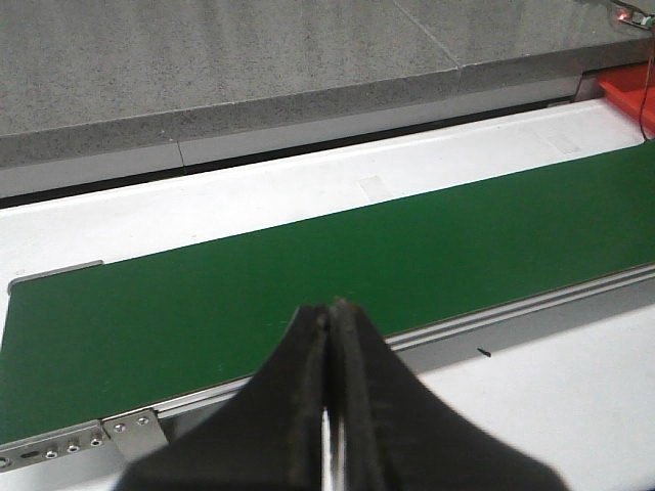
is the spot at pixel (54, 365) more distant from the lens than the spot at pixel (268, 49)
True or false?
False.
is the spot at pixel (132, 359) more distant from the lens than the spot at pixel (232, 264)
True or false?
False.
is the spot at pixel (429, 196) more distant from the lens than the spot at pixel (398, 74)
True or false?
False.
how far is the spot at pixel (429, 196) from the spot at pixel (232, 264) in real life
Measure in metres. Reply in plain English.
Close to 0.206 meters.
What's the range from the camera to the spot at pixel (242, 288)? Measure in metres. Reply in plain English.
Its depth is about 0.428 meters.
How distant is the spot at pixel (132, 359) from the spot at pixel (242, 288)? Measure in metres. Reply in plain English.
About 0.099 meters.
